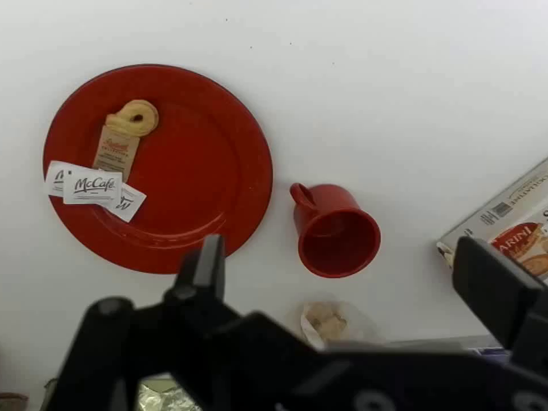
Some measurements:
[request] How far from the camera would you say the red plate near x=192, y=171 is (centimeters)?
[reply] Approximately 49.3 cm
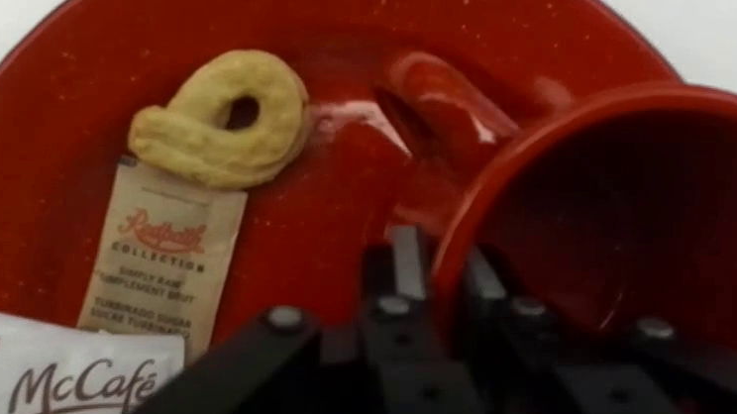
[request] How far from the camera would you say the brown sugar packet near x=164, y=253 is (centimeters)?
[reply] Approximately 22.4 cm
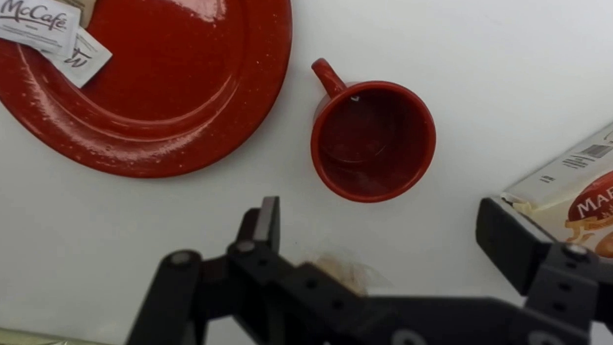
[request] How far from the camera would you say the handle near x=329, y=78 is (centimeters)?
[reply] Approximately 26.8 cm
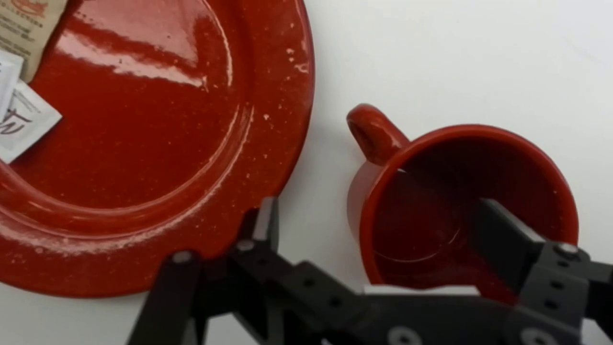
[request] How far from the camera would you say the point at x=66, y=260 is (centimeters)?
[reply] Approximately 20.8 cm
